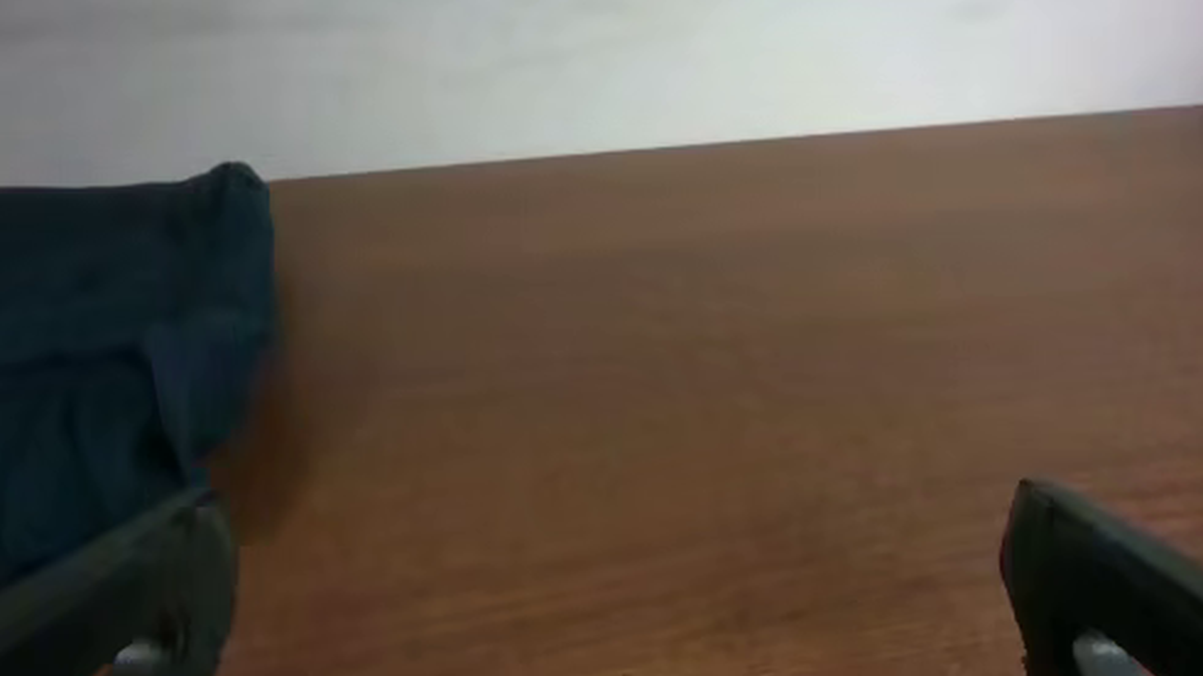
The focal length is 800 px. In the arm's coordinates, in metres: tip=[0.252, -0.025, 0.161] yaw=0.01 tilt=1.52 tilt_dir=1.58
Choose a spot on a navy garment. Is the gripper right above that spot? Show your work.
Navy garment: at (60, 312)
Spot straight below the gripper: below the image
Error right in the image ≈ -0.239 m
Error up in the image ≈ 0.208 m
Image right, in the arm's axes = (cos(yaw), sin(yaw)) = (cos(0.01), sin(0.01)) = (1.000, 0.010)
Image up, in the arm's axes = (-sin(yaw), cos(yaw)) = (-0.010, 1.000)
Move = error right × image right + error up × image up = -0.239 × (1.000, 0.010) + 0.208 × (-0.010, 1.000) = (-0.241, 0.206) m
New position = tip + move = (0.252, -0.025) + (-0.241, 0.206) = (0.011, 0.181) m
Length of the move = √((-0.241)² + 0.206²) = 0.317 m
Lined up (within 0.02 m)? 0.317 ≥ 0.02, so no
